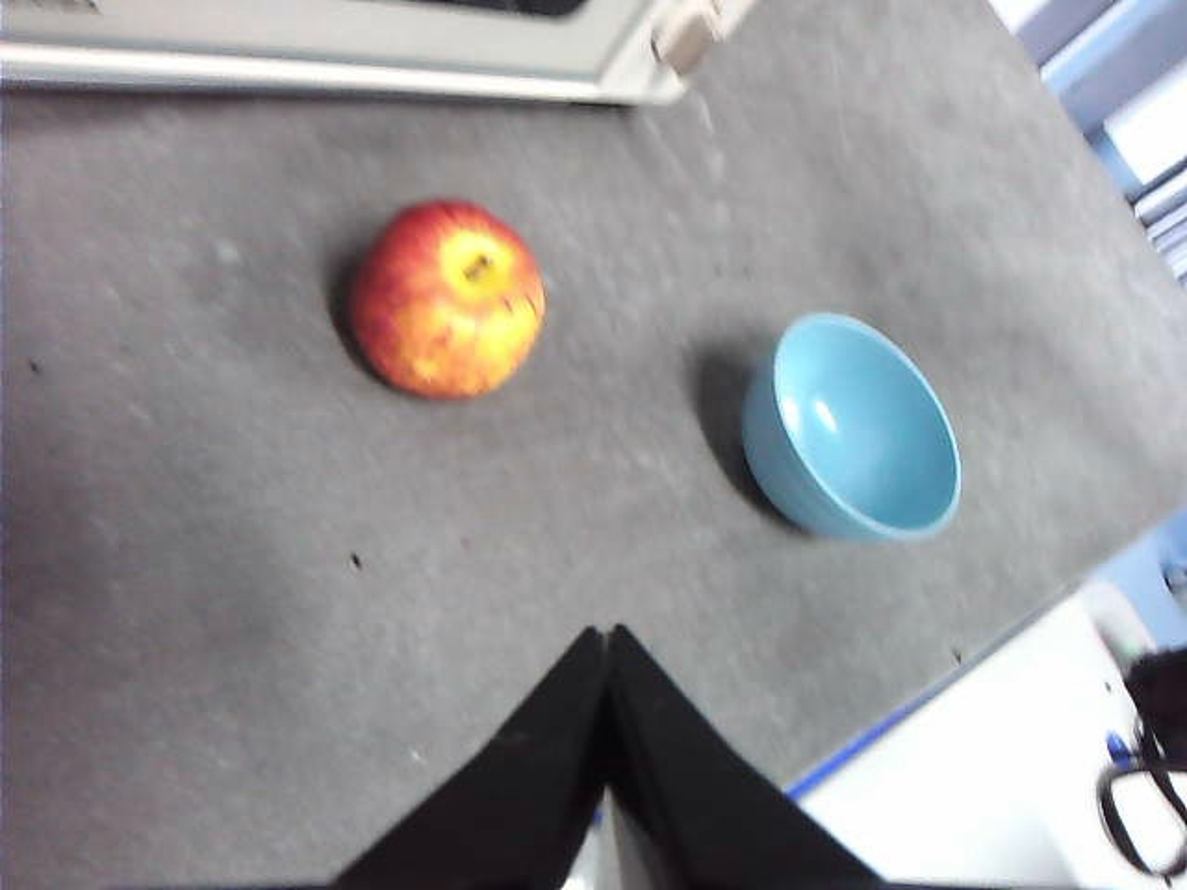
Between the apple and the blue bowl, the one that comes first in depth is the apple.
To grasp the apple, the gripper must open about 6.9 cm.
